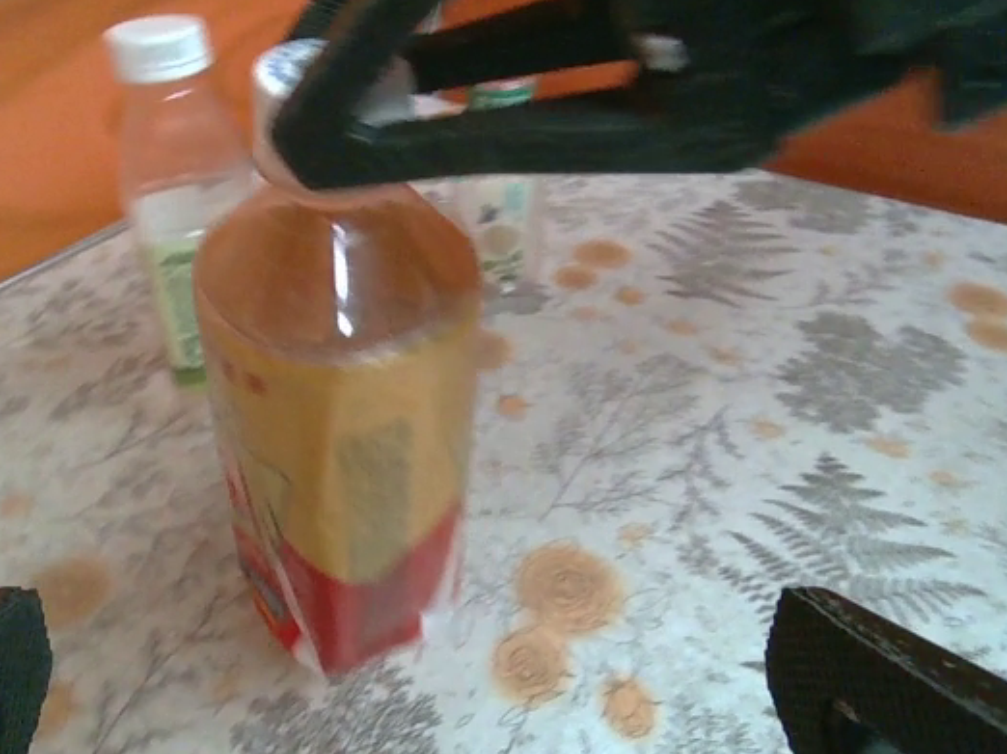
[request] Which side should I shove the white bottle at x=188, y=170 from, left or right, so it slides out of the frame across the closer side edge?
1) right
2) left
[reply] 1)
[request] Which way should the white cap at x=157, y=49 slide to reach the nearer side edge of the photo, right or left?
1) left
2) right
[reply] 1)
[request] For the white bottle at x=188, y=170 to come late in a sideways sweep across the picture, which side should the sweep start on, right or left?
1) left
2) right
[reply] 2)
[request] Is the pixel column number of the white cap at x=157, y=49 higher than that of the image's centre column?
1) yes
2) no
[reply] 2)
